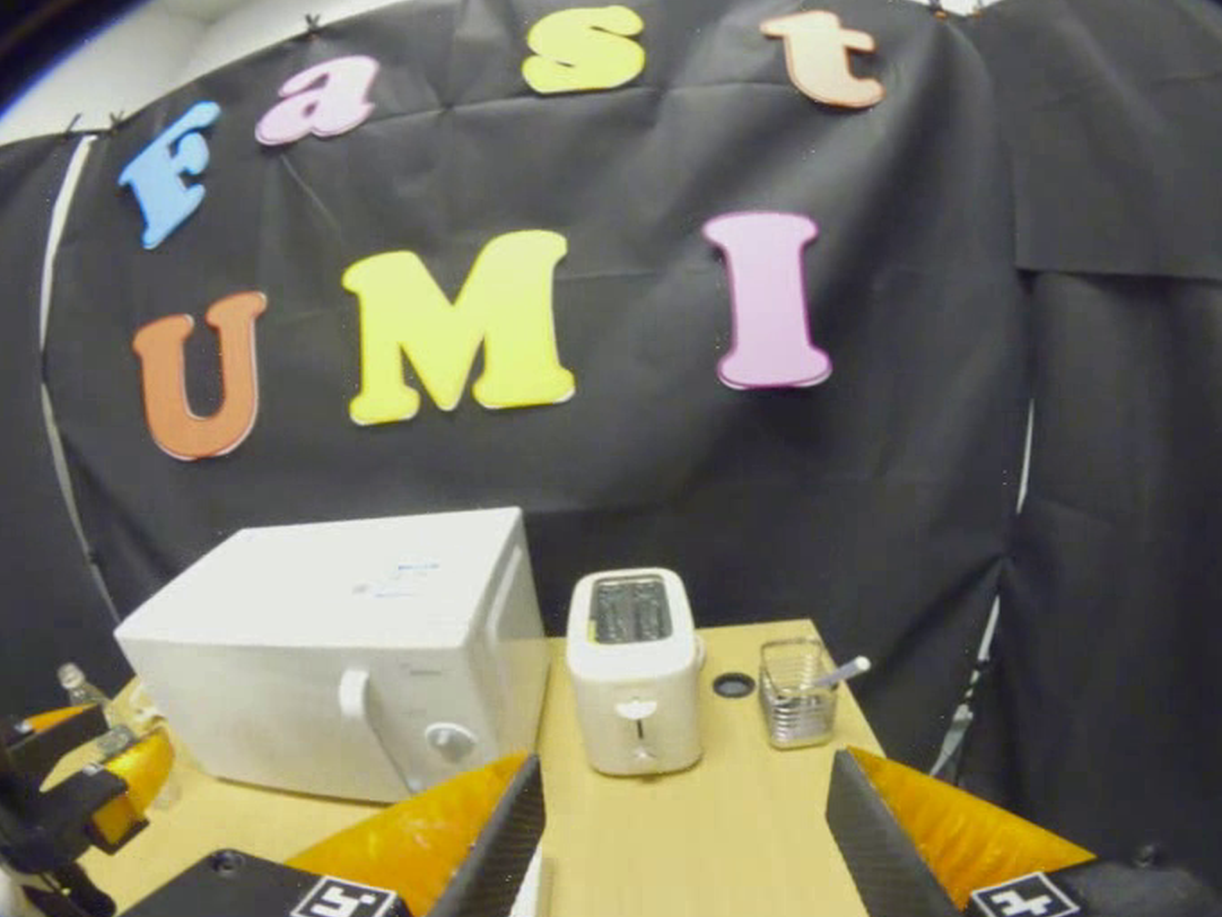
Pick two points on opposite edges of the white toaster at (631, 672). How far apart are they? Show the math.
Actual size: about 12.4 cm
Endpoints: (569, 672), (698, 672)
Size in the image = 698 - 569 = 129 px
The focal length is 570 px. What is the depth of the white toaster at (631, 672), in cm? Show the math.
Distance = focal length * actual size / size in the image = 570 * 12.4 / 129 = 54.8 cm
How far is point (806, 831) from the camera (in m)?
0.486
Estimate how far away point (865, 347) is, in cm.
79.5
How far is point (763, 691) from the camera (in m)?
0.639
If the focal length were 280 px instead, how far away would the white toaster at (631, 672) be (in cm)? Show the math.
Distance = focal length * actual size / size in the image = 280 * 12.4 / 129 = 26.9 cm
